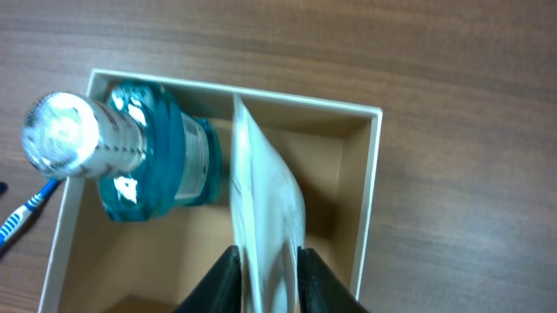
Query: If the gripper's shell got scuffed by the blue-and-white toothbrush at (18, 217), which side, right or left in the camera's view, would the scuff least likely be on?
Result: Right.
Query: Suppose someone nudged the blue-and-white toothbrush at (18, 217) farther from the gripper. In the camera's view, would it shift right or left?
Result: Left.
